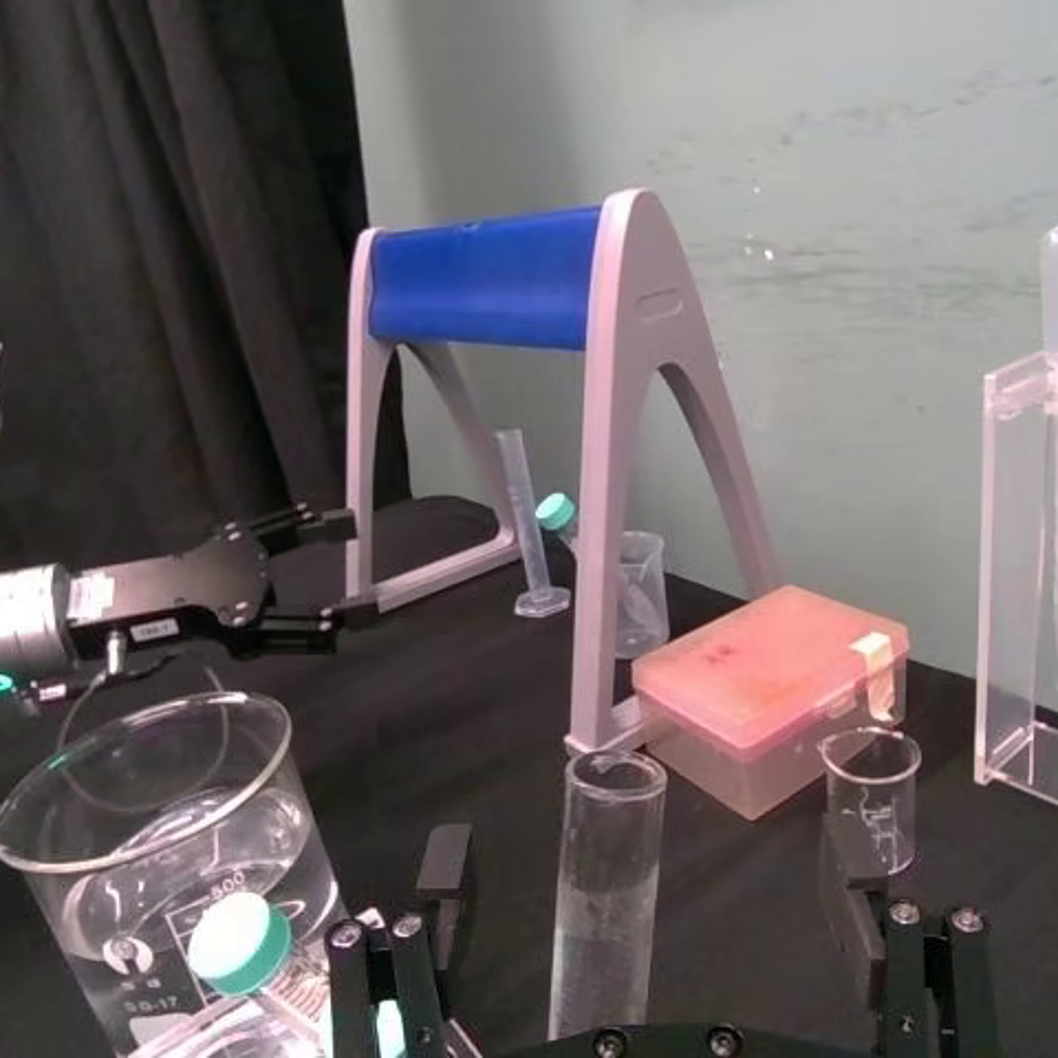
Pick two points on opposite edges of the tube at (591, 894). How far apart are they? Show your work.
Real size: about 1.7 cm
Edges: (556, 892), (655, 900)
Size in pixels = sqrt((655 - 556)^2 + (900 - 892)^2) = 99 px
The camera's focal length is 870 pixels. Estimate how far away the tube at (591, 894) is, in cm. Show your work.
Distance from the camera = focal length * real size / size in pixels = 870 * 1.7 / 99 = 14.9 cm
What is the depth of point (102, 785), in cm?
32.1
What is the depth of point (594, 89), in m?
0.93
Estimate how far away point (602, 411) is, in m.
0.41
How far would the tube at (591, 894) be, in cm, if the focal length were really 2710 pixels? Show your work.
Distance from the camera = focal length * real size / size in pixels = 2710 * 1.7 / 99 = 46.5 cm
